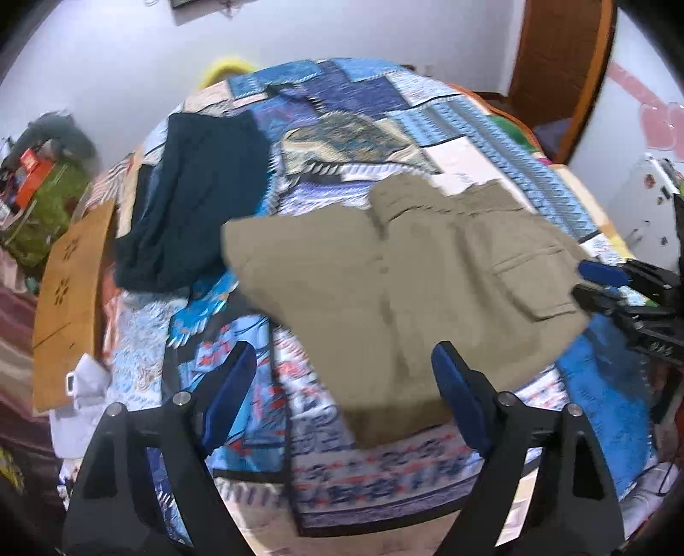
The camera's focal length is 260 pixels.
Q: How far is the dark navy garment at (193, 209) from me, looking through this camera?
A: 0.316 metres
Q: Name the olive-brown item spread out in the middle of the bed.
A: a pair of shorts
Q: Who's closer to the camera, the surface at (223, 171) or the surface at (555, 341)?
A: the surface at (555, 341)
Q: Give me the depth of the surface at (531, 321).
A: 0.119 metres
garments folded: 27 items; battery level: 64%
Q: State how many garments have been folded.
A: 27 items
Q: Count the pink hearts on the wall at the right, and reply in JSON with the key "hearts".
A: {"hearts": 2}
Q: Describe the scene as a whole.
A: A pair of khaki shorts and a folded dark cloth item lie on a bed covered with a colorful patchwork-patterned sheet. Black gripper fingers reach in from the bottom, and another black robotic gripper is visible at the right. A white wall and a brown door are in the background, with assorted belongings piled at the left.
